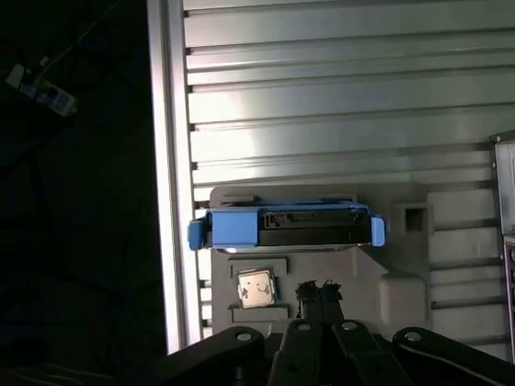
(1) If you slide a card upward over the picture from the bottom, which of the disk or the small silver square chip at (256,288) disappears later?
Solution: the disk
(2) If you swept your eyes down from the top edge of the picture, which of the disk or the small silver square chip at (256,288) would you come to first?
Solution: the disk
